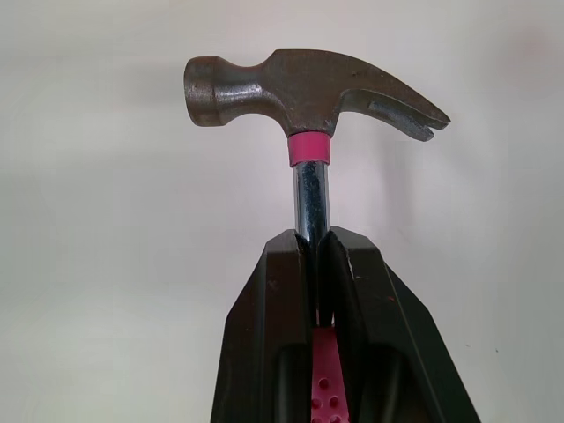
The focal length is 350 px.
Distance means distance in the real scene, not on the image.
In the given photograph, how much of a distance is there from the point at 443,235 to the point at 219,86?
119 mm

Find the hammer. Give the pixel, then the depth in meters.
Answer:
(308, 93), 0.100 meters

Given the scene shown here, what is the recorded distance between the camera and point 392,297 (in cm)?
6.5

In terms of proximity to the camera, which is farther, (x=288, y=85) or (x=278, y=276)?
(x=288, y=85)

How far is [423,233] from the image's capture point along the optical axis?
6.28 inches

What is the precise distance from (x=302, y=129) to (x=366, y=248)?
0.04 meters

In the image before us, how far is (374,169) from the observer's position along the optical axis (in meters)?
0.17

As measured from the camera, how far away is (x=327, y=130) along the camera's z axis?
99mm

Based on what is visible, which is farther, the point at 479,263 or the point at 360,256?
the point at 479,263

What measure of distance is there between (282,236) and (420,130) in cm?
5.8

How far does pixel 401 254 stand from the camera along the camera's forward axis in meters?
0.16

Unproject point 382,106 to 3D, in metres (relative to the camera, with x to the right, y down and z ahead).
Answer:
(0.030, -0.033, 0.107)

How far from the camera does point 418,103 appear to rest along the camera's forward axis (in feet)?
0.35

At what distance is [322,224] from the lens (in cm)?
9.6

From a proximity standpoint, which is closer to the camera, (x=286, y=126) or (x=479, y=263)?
(x=286, y=126)

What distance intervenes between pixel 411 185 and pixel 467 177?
27 mm

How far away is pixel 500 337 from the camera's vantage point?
14.6cm

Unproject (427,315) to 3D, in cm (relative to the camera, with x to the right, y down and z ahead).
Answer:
(2.7, 2.0, 6.5)
